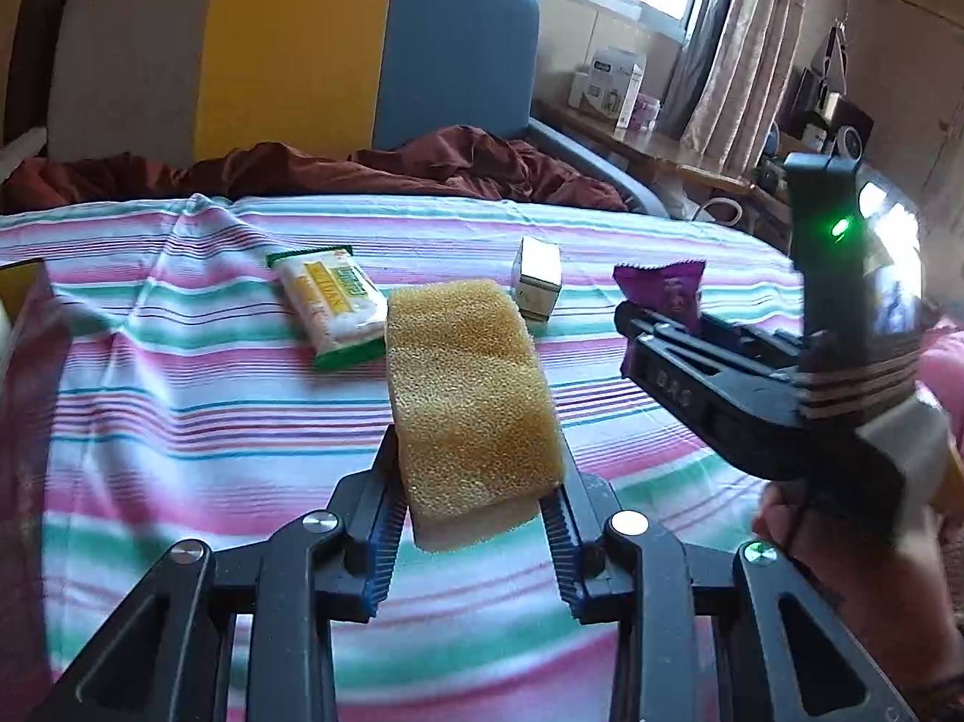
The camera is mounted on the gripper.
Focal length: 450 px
nearer the camera, the striped cloth or the white box near <614, 79> = striped cloth
the tan sponge physical width (centimetres) = 3.7
3D dist the white box near <614, 79> to the tan sponge near <480, 438> (centimetres) = 135.0
